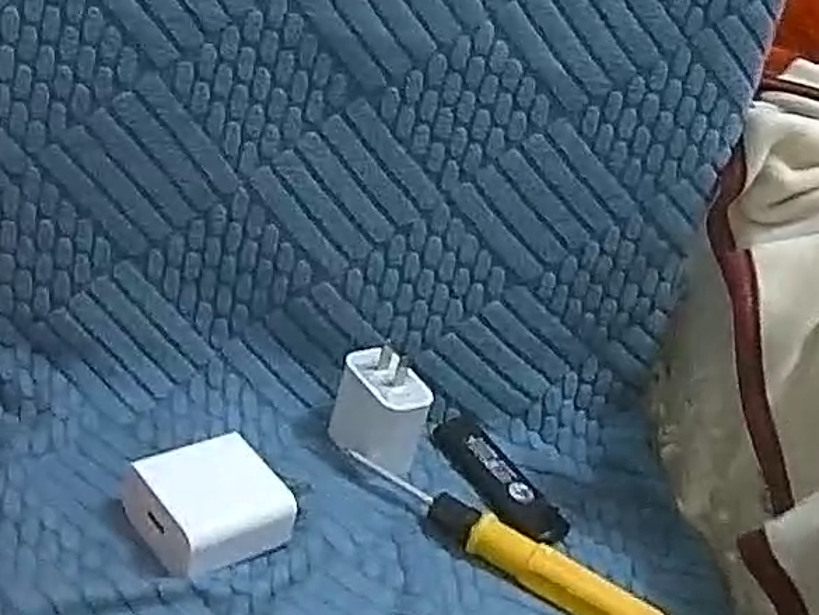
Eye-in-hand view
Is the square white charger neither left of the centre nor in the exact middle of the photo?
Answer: no
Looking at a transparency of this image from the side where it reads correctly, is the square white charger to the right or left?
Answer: left
